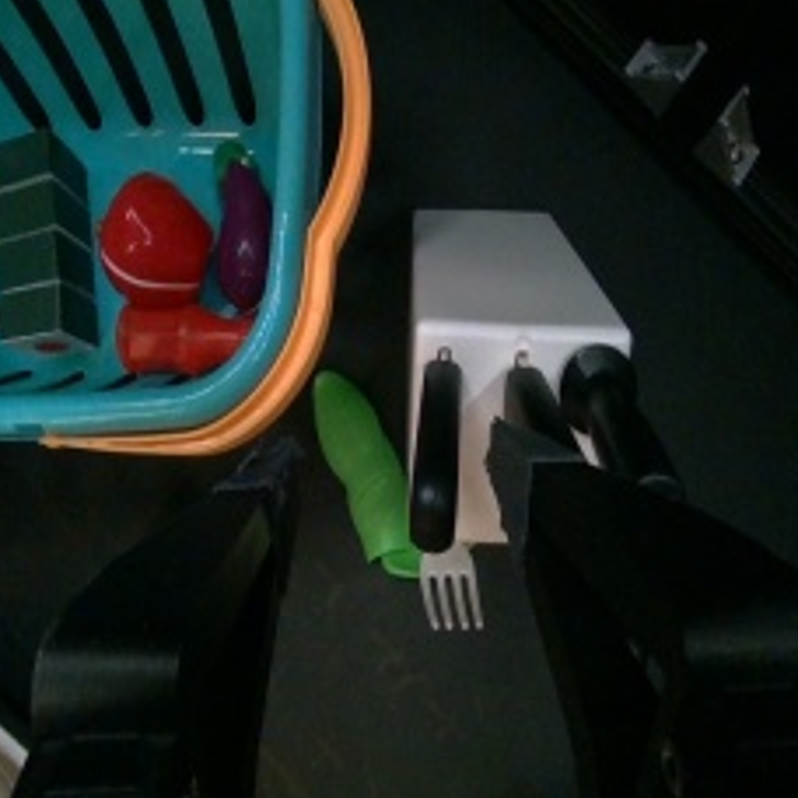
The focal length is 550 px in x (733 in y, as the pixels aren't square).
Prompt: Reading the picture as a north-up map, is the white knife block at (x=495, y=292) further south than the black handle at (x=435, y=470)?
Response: no

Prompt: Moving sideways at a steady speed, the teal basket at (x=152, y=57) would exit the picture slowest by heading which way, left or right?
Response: right

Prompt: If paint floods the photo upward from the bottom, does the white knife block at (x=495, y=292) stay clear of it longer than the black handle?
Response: yes

